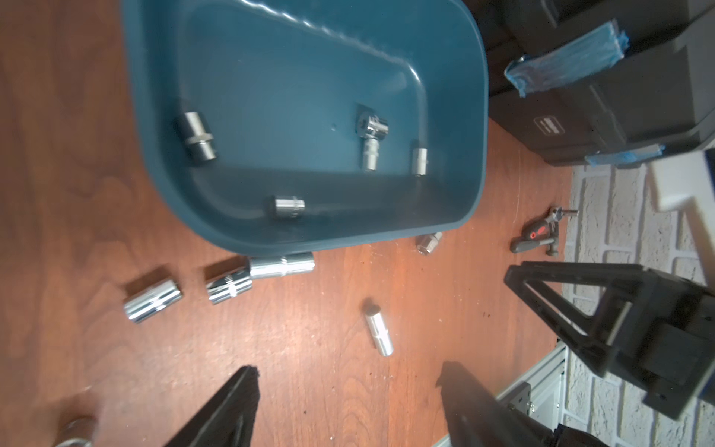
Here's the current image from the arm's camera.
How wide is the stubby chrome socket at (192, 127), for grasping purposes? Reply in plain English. 1.6 centimetres
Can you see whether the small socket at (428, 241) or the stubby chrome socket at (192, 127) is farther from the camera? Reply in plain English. Probably the small socket.
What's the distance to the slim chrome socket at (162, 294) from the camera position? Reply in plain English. Looks like 14.4 centimetres.
